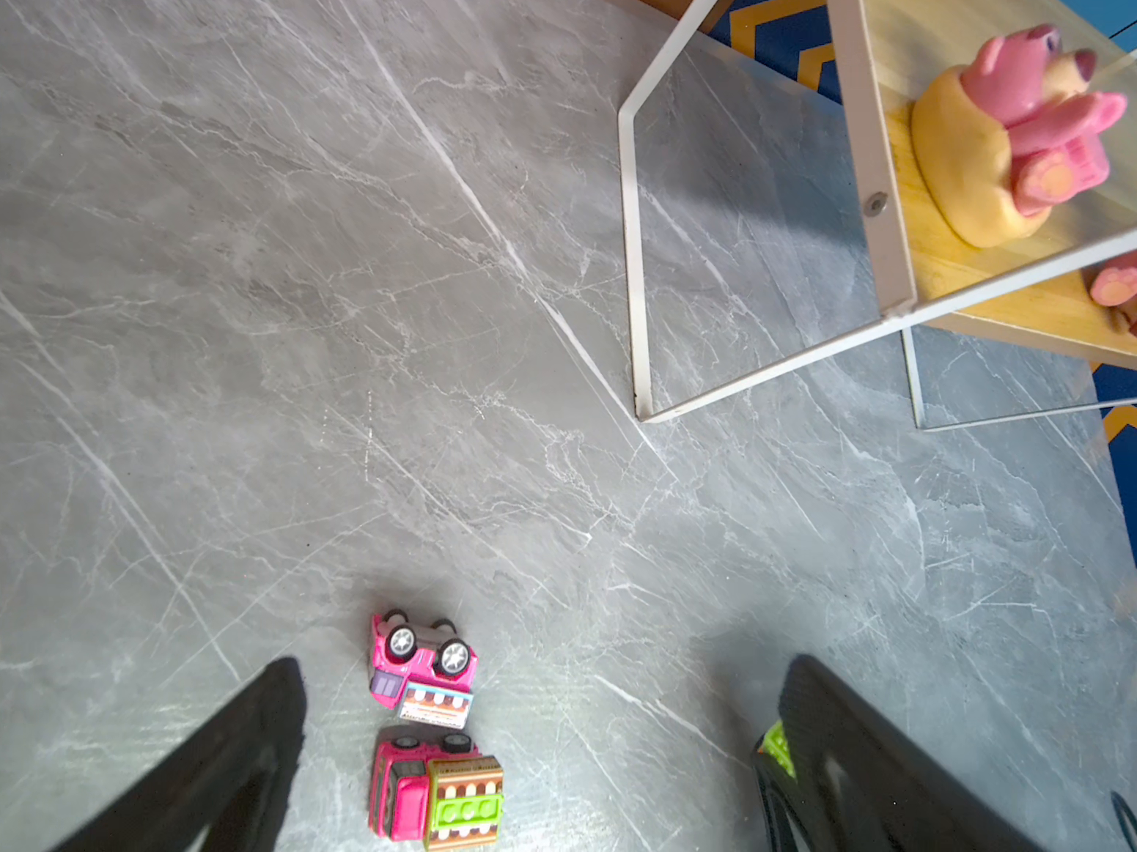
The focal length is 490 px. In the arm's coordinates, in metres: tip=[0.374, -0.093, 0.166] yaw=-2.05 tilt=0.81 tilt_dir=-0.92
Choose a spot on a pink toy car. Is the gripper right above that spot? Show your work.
Pink toy car: at (421, 658)
Going straight down, the gripper lands at: (408, 600)
Gap right in the image ≈ 0.002 m
Gap up in the image ≈ -0.018 m
Image right, in the arm's axes = (cos(yaw), sin(yaw)) = (cos(-2.05), sin(-2.05)) = (-0.461, -0.887)
Image up, in the arm's axes = (-sin(yaw), cos(yaw)) = (0.887, -0.461)
Move = gap right · image right + gap up · image up = 0.002 · (-0.461, -0.887) + (-0.018) · (0.887, -0.461) = (-0.017, 0.007) m
New position = tip + move = (0.374, -0.093) + (-0.017, 0.007) = (0.357, -0.086) m
Length of the move = √((-0.017)² + 0.007²) = 0.018 m
Lined up (within 0.02 m)? 0.018 < 0.02, so yes
